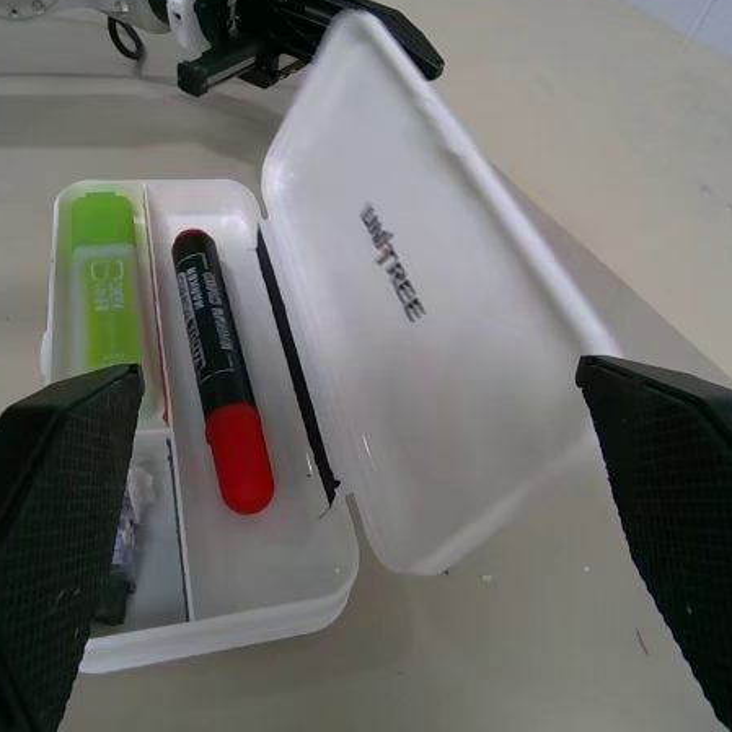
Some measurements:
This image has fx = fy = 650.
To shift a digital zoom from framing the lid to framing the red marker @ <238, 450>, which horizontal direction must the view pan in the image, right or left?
Left.
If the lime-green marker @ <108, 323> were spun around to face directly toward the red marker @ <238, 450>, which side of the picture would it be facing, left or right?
Right.
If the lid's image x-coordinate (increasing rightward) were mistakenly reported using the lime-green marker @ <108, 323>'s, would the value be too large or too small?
Too small.
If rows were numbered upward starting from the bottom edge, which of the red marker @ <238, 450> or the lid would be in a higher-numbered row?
The lid.
